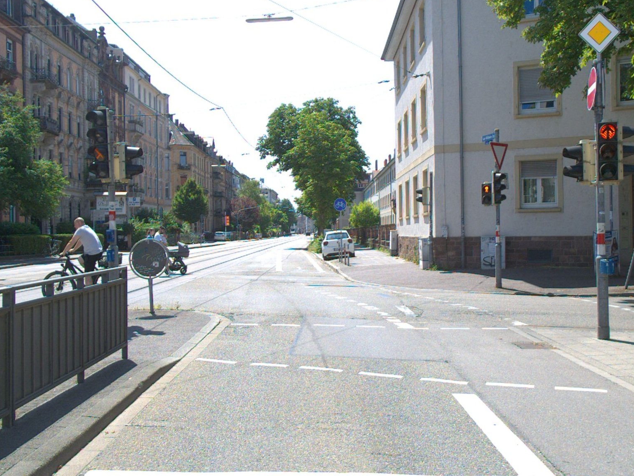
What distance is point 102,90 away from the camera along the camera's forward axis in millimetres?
68850

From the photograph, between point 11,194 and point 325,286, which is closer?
point 325,286

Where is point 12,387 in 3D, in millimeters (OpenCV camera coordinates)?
(-2184, 1021, 4833)

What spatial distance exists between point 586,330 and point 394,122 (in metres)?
25.6

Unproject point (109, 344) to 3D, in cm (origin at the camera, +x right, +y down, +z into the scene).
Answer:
(-214, 104, 694)

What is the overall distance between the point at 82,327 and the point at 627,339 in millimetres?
7537

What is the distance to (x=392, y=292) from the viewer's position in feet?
56.4

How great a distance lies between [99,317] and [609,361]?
234 inches

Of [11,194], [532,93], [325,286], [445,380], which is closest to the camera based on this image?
[445,380]

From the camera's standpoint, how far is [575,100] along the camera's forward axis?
70.6ft

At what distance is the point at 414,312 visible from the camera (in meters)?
13.0

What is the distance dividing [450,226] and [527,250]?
2.69 meters

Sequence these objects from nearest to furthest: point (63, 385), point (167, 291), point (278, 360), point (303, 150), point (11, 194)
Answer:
point (63, 385) → point (278, 360) → point (167, 291) → point (11, 194) → point (303, 150)

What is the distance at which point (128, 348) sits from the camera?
24.9ft

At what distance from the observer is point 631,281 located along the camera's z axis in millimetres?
17432

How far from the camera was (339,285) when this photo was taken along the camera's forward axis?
19.6 meters

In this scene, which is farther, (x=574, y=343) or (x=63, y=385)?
(x=574, y=343)

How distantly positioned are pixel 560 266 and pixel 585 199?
224 cm

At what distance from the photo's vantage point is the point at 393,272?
23.8 meters

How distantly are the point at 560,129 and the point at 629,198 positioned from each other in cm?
304

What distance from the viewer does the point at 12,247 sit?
127 ft

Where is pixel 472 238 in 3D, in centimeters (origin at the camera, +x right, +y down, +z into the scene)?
(534, 2, 2286)

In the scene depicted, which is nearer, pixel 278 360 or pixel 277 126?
pixel 278 360
